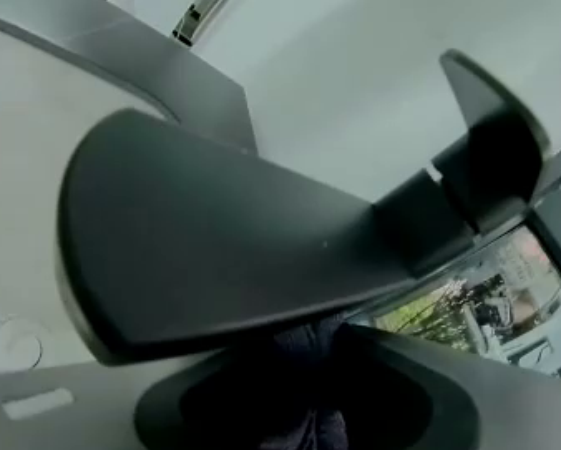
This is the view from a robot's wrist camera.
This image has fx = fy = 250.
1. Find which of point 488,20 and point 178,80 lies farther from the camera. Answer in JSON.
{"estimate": "point 178,80"}
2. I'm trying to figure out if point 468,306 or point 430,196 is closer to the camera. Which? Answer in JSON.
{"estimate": "point 430,196"}
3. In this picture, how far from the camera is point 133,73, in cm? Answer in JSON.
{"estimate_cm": 23.8}
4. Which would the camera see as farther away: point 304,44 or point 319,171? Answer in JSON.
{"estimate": "point 304,44"}
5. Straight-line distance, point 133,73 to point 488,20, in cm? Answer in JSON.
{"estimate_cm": 39.6}
